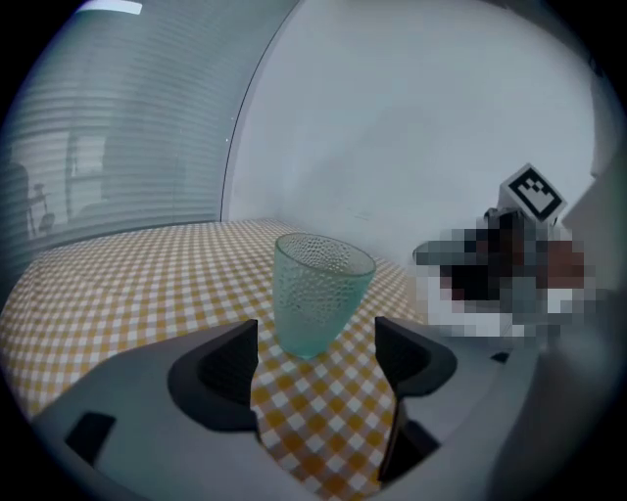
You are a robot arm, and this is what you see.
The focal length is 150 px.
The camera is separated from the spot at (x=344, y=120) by 18.5 inches.
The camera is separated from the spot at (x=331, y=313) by 3.4 inches.
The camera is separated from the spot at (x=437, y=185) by 14.7 inches.
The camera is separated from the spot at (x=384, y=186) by 18.2 inches.
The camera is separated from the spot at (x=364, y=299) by 8.8 inches.
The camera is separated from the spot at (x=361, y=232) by 21.2 inches.
